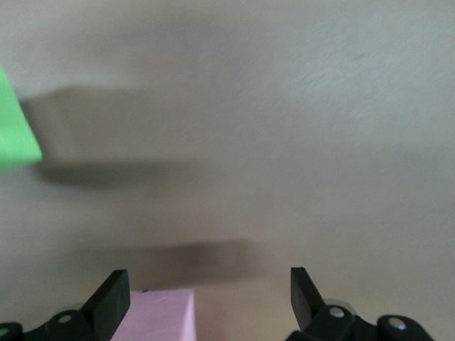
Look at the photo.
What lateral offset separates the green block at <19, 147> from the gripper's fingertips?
I'd say 12.8 cm left.
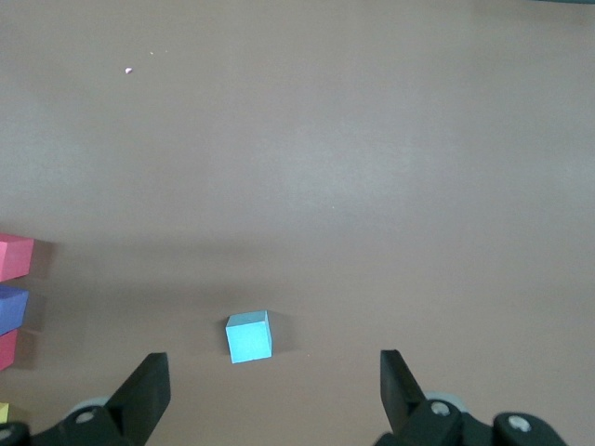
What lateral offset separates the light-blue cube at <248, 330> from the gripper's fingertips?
I'd say 6.4 cm left.
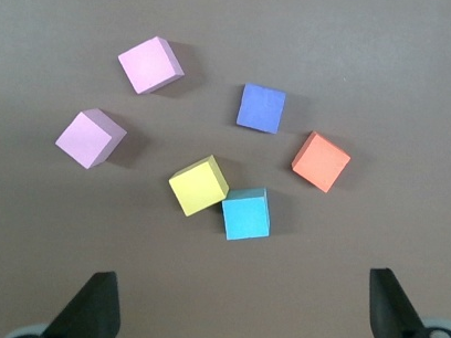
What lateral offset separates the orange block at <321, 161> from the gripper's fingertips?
I'd say 8.2 cm right.
